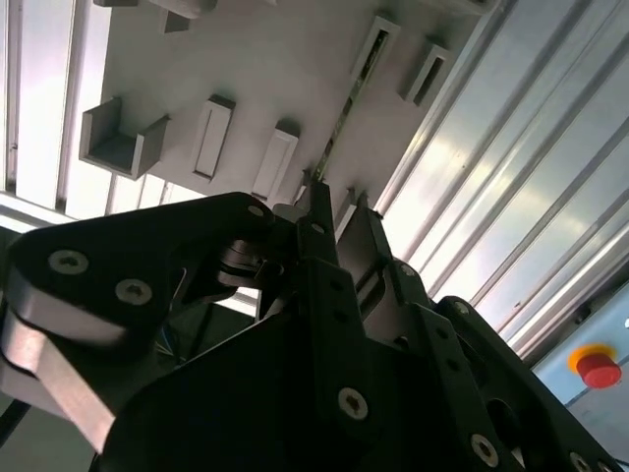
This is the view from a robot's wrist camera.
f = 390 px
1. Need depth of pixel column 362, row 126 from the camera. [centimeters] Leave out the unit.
26.3
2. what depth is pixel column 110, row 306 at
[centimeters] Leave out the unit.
6.7
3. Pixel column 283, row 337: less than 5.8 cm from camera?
no
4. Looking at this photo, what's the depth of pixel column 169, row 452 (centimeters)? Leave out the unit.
5.3
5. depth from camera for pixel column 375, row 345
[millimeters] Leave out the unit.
91
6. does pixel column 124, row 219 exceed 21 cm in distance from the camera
no
